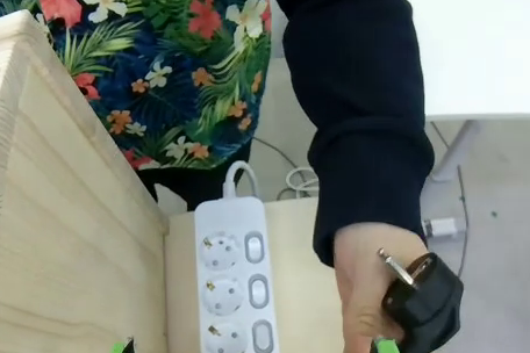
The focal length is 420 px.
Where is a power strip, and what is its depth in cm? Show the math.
Position in the image: (240, 347)
Endpoints: (199, 294), (272, 288)
Span in the image = sqrt((272 - 199)^2 + (294 - 288)^2) = 73 px
Actual span ≈ 6.6 cm
Distance from the camera = focal length * actual span / span in the image = 420 * 6.6 / 73 = 38.0 cm
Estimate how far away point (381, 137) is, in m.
0.276
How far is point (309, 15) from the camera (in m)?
0.299
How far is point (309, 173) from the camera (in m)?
1.497
